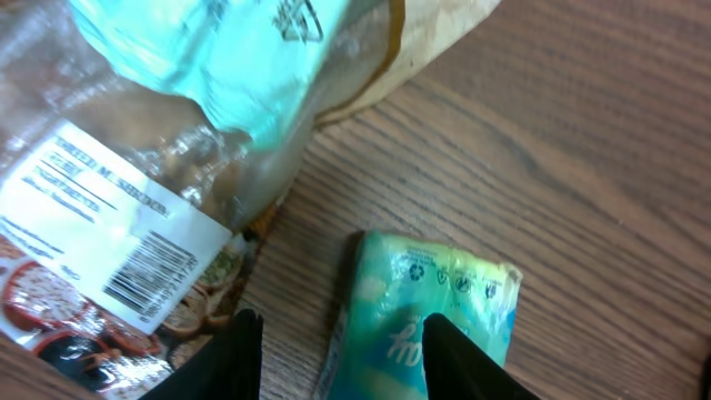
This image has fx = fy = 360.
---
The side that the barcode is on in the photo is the left.
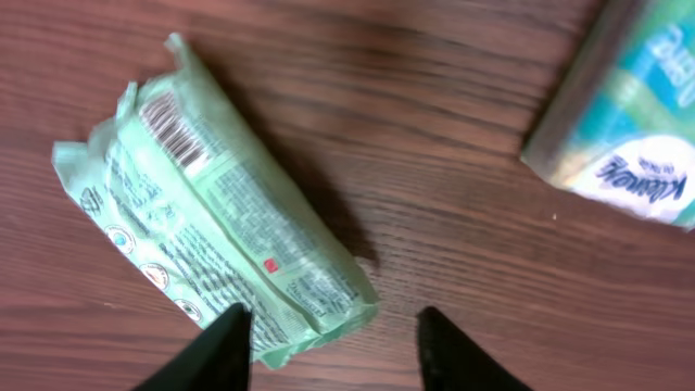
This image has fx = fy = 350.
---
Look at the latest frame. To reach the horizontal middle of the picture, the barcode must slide right.
